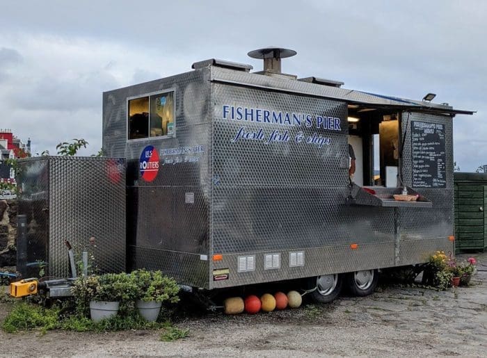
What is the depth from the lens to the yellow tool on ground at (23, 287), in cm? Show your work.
Opposite edges: (9, 291), (38, 284)
True span parallel to the image plane ≈ 37.9 cm
Span in pixels = sqrt((38 - 9)^2 + (291 - 284)^2) = 30 px
Focal length ≈ 600 px
Distance from the camera = focal length * true span / span in pixels = 600 * 37.9 / 30 = 758.0 cm
